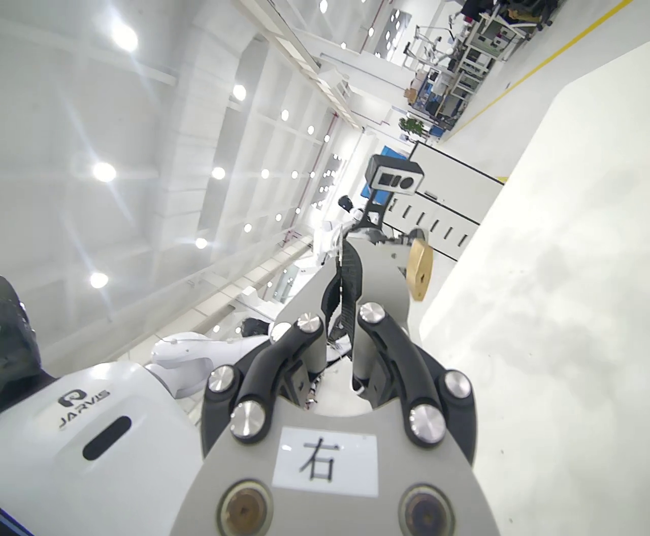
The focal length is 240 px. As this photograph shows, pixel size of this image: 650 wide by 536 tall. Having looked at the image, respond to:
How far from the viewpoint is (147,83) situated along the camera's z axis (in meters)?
2.55

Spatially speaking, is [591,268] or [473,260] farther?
[473,260]

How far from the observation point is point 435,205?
1.98 m

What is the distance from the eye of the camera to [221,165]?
13.413ft

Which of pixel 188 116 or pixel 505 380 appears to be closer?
pixel 505 380

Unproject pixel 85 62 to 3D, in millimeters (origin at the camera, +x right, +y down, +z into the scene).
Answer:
(-2295, -1837, 1999)

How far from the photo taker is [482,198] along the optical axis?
75.45 inches

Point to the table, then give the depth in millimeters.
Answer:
(559, 254), 279 millimeters

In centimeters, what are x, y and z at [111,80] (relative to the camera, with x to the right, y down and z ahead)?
(-221.7, -180.9, 226.6)

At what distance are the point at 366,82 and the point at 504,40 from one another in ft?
8.41

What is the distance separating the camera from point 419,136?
6.03 meters

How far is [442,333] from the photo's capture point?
0.48 m

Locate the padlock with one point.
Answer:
(419, 269)

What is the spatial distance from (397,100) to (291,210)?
3.63 metres

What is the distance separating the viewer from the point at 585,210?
266mm

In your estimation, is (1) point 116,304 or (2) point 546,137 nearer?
(2) point 546,137

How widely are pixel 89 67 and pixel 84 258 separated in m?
2.11

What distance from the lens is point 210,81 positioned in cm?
312.1

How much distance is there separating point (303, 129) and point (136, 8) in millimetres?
3797
